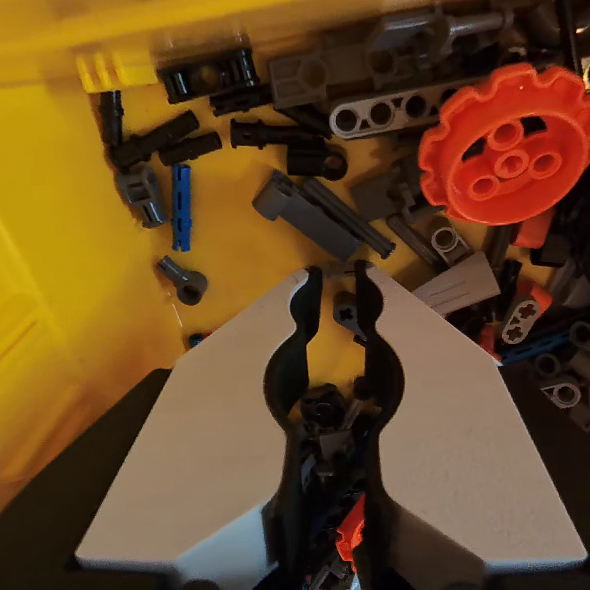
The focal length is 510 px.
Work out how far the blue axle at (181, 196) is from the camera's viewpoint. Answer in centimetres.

Maybe 14.3cm.

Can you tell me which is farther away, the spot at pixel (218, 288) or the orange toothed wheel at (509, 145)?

That's the spot at pixel (218, 288).

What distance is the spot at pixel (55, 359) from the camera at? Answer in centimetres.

It's roughly 11.2cm from the lens.

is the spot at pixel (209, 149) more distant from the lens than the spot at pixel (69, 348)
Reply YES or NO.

YES

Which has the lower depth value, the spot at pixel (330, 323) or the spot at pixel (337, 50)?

Going with the spot at pixel (337, 50).

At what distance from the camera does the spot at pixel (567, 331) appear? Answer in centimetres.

Somewhere near 14.5cm.

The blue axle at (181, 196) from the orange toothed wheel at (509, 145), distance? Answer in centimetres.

8.4cm or so.

